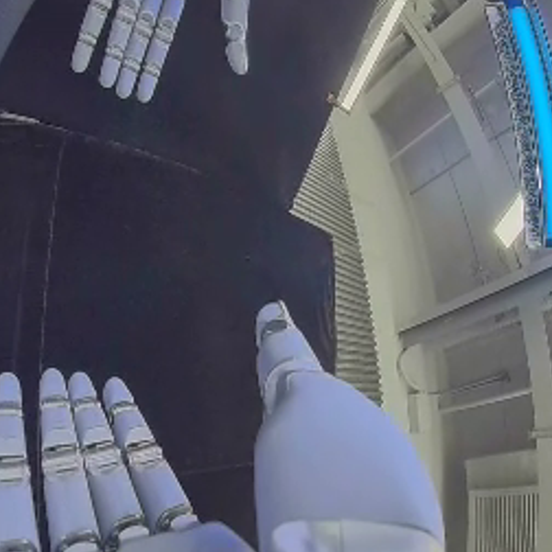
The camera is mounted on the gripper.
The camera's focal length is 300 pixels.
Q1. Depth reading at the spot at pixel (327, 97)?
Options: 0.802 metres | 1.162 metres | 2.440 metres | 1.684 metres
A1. 1.162 metres

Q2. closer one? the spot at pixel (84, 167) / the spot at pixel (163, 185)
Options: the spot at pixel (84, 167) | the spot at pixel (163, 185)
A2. the spot at pixel (84, 167)

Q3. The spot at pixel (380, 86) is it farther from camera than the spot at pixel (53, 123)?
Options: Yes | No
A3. Yes

